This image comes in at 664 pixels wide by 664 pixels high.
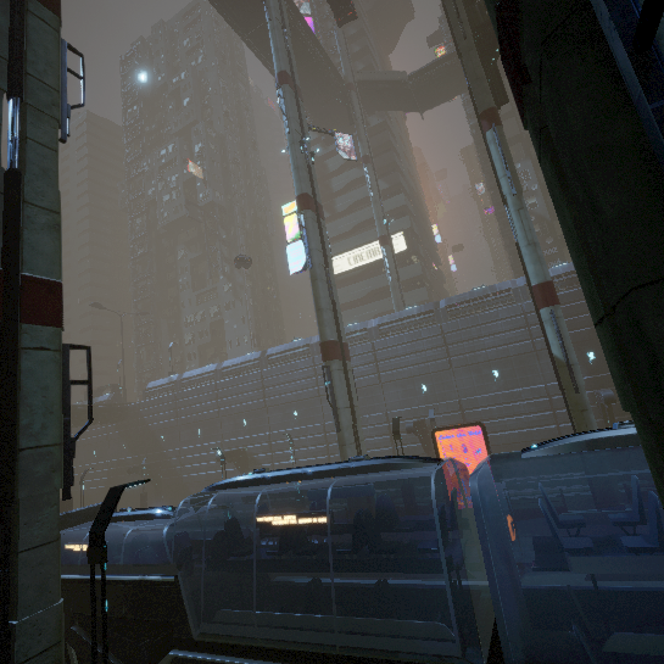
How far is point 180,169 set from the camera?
214 ft

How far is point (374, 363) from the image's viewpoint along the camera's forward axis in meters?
33.3

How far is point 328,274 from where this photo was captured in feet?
74.4

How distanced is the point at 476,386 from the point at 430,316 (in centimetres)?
670

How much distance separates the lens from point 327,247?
2361 centimetres

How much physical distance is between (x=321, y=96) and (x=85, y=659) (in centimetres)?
4849

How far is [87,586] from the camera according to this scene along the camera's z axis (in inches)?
413

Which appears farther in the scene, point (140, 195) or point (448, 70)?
point (140, 195)

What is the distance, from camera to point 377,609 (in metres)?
8.72

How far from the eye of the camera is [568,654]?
7098 millimetres

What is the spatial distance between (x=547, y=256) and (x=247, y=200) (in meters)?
50.7

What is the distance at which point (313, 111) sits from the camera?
45.4 m

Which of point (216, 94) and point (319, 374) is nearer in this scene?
point (319, 374)

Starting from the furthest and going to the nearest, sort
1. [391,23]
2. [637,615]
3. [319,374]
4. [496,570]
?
[391,23], [319,374], [637,615], [496,570]

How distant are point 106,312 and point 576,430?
279ft

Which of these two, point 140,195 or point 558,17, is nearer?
point 558,17

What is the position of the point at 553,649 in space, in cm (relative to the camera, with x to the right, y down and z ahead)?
(410, 587, 730)

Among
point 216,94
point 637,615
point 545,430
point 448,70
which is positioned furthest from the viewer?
point 216,94

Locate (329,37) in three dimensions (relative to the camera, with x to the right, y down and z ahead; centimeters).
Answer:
(-31, -3968, 5150)

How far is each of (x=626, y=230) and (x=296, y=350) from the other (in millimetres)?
35540

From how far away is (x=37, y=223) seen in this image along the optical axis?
8926 millimetres

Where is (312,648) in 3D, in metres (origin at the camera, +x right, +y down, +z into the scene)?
(-0.36, 5.93, 7.45)

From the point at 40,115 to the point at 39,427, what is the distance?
25.0 ft
